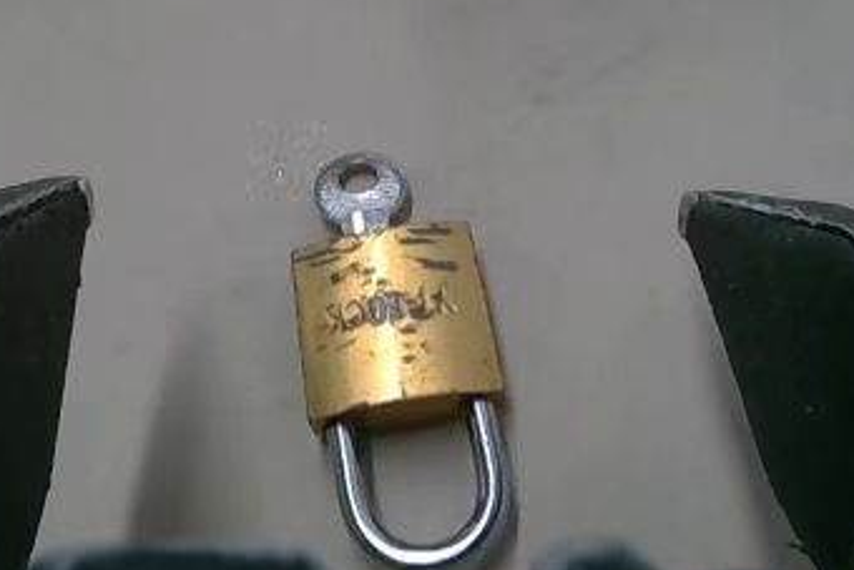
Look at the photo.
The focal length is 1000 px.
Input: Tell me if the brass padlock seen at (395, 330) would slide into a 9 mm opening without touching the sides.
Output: no
